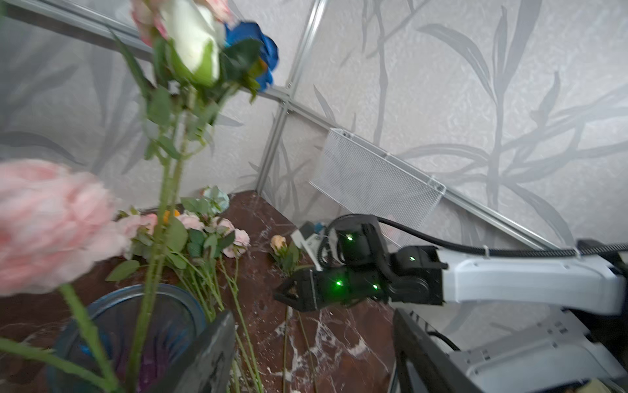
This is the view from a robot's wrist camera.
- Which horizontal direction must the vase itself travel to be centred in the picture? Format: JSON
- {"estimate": "right"}
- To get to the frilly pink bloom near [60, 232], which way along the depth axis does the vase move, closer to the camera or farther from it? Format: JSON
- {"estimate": "closer"}
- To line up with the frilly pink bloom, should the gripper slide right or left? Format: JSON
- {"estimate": "left"}
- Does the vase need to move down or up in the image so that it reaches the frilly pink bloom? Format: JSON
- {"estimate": "up"}
